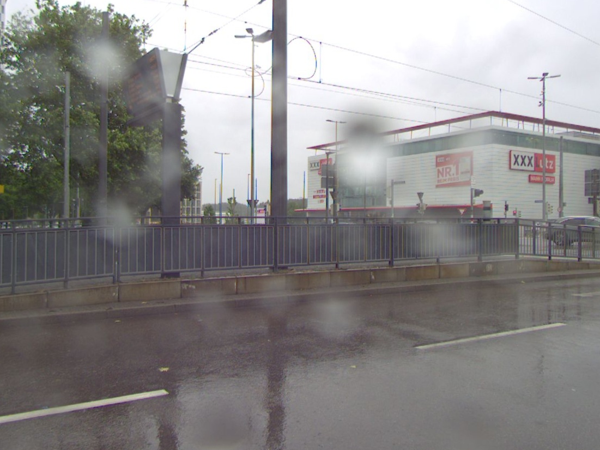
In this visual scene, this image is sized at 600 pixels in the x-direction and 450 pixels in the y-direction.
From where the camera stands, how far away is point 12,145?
33.8 metres

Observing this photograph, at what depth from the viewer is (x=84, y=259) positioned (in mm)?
7476

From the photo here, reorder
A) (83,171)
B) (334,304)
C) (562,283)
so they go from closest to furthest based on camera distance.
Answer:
(334,304), (562,283), (83,171)

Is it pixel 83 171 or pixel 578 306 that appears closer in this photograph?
pixel 578 306

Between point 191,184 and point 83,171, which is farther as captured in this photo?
point 191,184

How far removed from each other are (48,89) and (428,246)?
30735mm

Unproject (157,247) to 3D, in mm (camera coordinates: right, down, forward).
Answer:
(-2238, 333, 8222)

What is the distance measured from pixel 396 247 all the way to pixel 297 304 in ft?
10.9

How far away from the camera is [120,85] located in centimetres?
947

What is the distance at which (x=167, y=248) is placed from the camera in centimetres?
827

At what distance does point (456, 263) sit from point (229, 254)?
569cm

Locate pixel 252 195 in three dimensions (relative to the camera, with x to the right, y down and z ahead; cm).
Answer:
(-336, -193, 3690)

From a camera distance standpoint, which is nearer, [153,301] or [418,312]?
[153,301]

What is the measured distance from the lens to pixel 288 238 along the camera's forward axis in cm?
964

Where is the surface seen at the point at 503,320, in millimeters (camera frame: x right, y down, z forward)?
(4851, 2189, 13501)

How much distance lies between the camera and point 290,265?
986 centimetres

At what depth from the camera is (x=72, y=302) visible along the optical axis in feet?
23.8

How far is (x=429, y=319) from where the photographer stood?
11913 mm

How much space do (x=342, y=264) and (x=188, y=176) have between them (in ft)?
159

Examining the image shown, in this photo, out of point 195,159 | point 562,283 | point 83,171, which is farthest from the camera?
point 195,159

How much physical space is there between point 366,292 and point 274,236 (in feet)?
6.22

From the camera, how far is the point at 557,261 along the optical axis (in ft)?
48.3

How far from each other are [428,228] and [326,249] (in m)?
2.82
